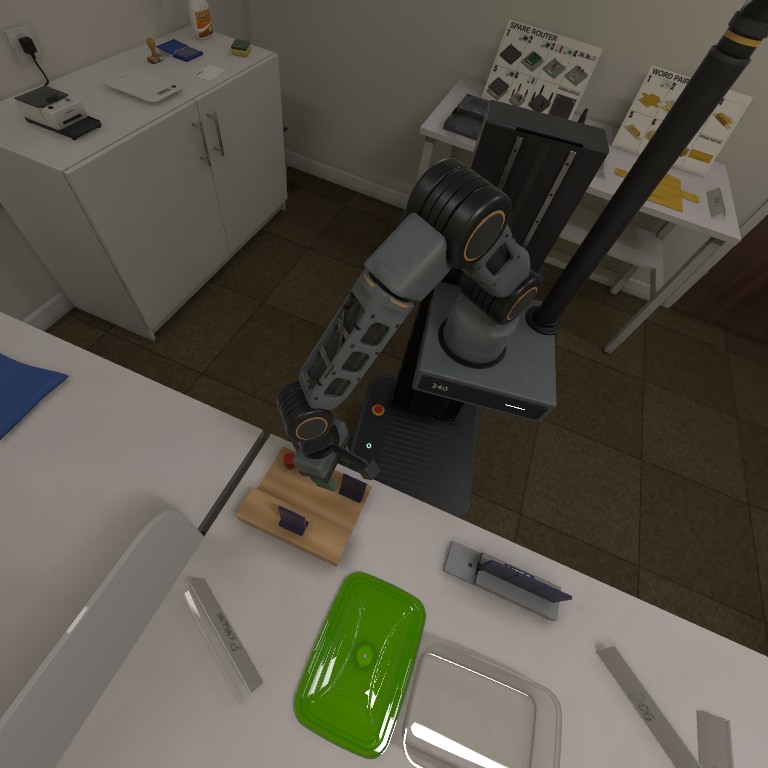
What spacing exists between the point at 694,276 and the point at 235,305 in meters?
2.570

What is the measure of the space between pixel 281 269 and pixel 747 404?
2639 millimetres

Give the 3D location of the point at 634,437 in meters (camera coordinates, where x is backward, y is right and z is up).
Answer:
(-1.932, 1.213, -0.259)

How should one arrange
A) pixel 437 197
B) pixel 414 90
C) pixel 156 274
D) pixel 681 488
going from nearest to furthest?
pixel 437 197
pixel 156 274
pixel 681 488
pixel 414 90

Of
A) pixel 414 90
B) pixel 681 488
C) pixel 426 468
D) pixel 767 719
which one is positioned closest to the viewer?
pixel 767 719

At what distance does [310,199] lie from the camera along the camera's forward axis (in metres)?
2.591

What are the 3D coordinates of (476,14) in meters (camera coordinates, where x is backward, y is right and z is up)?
(-1.815, 0.421, 1.681)

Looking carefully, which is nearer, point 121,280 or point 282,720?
point 282,720

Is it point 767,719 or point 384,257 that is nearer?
point 384,257

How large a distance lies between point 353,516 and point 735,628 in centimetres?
170.6

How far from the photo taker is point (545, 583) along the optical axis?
76.7cm

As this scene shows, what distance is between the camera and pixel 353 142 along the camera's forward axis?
97.57 inches

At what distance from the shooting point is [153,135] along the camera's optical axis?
1396 mm

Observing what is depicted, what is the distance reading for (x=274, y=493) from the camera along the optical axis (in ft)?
2.639

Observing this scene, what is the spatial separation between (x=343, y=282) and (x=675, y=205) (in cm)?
153.1

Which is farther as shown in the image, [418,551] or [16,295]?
[16,295]

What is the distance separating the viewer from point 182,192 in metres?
1.624

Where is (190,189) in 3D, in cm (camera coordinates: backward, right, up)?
(-165.8, -80.4, 80.9)

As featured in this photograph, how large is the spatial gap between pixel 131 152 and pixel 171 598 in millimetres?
1408

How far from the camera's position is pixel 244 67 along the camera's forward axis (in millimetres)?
1711

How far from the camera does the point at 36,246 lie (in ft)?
5.193

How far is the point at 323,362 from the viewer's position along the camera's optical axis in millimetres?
540

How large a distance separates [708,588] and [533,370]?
57.41 inches
